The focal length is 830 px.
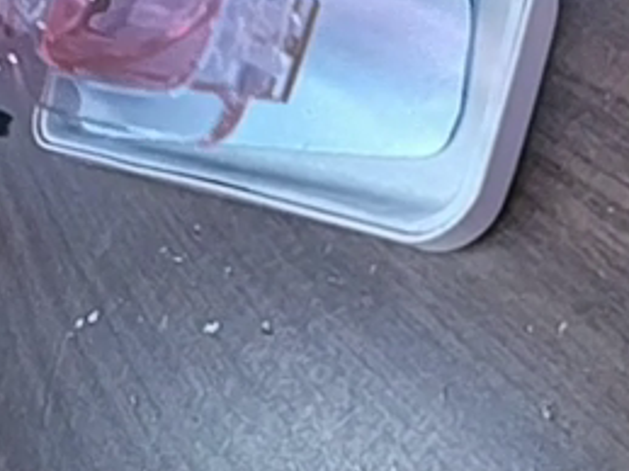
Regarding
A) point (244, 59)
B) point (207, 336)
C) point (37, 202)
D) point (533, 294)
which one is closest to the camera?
point (244, 59)

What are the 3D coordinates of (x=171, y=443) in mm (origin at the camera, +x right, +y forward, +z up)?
(-38, 209, -54)

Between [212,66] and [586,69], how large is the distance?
3.01 inches

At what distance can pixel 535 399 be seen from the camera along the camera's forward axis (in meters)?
0.152

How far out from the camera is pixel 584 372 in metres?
0.147

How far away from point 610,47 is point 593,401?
71 mm

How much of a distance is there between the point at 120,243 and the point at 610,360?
0.148 m

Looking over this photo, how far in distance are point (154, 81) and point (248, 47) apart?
0.019 meters

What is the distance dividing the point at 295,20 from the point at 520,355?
76mm

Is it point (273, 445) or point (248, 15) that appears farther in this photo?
point (273, 445)

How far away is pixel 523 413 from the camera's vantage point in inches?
6.01

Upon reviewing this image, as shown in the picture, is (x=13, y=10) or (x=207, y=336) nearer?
(x=13, y=10)

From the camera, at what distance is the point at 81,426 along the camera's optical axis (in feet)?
0.767

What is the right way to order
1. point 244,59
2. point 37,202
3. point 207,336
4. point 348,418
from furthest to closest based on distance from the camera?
point 37,202 → point 207,336 → point 348,418 → point 244,59

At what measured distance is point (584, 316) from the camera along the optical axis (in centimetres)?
14.9

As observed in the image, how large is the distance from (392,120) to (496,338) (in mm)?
55

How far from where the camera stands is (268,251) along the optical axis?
20.2 centimetres

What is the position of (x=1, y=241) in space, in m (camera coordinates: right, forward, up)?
(-0.113, 0.284, -0.001)

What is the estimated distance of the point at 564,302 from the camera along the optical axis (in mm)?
152

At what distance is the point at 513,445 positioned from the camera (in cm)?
15.2

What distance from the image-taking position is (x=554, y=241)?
15.6 centimetres

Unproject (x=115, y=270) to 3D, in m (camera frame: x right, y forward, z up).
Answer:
(-0.059, 0.239, -0.010)

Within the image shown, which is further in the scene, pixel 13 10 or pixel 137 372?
pixel 137 372
